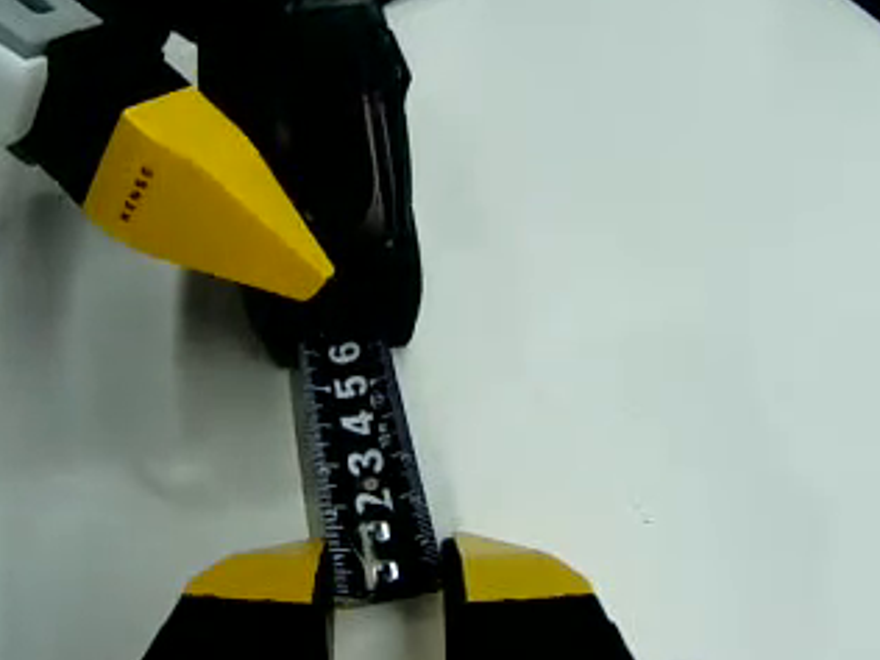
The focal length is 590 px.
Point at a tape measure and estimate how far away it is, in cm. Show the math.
Pixel: (357, 449)
Edge pixels: (307, 482), (416, 456)
Apparent span = sqrt((416 - 307)**2 + (482 - 456)**2) = 112 px
Physical span ~ 2.4 cm
Distance = focal length * physical span / apparent span = 590 * 2.4 / 112 = 12.6 cm
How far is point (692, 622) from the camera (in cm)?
10.4
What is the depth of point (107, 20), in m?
0.103
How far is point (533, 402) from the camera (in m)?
0.146
